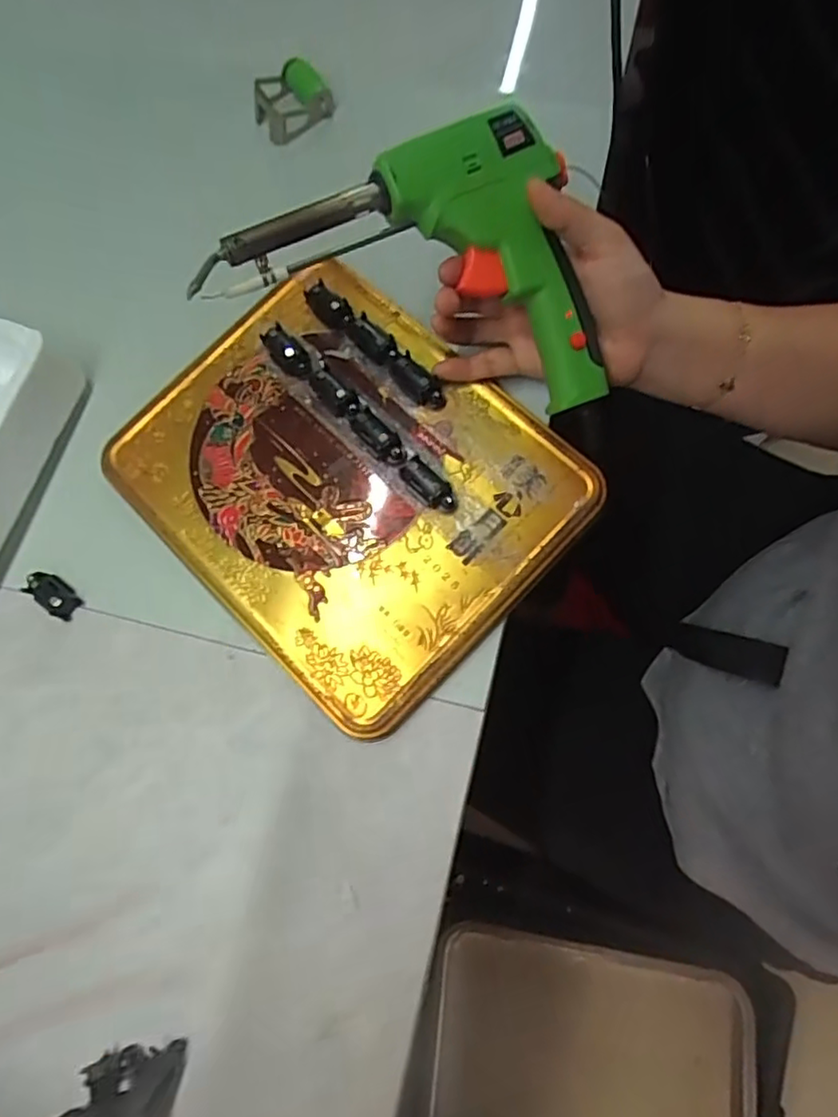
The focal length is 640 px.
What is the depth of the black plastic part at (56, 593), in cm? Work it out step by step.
Edges: (27, 575), (73, 614)
True span ≈ 3.5 cm
Span in the image = √((73 - 27)² + (614 - 575)²) = 60 px
Distance from the camera = focal length · true span / span in the image = 640 · 3.5 / 60 = 37.3 cm
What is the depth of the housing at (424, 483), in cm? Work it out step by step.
Edges: (403, 463), (455, 509)
True span ≈ 3.7 cm
Span in the image = √((455 - 403)² + (509 - 463)²) = 69 px
Distance from the camera = focal length · true span / span in the image = 640 · 3.7 / 69 = 34.3 cm
